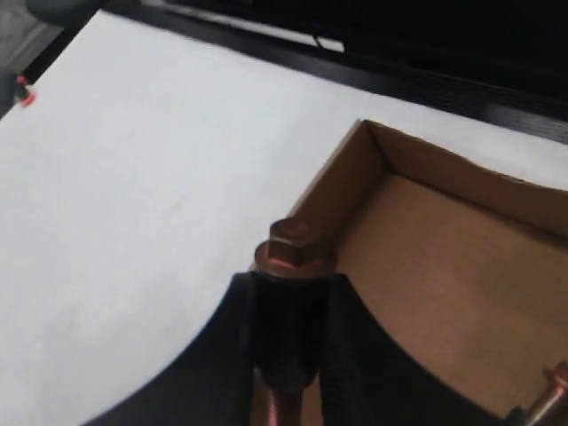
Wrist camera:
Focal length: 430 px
What's the camera depth reading for the copper bolt at x=293, y=252? Report lengths in mm.
~105 mm

How much larger is the depth of the spot at pixel x=234, y=268 than that of the spot at pixel x=548, y=161? Report lengths in mm.
~48 mm

Depth of the box at x=445, y=258 from the viewer? Report lengths in mm.
~225 mm

For my depth test, please say which of the spot at pixel x=518, y=69 and the spot at pixel x=321, y=187 is the farther object.
the spot at pixel x=518, y=69

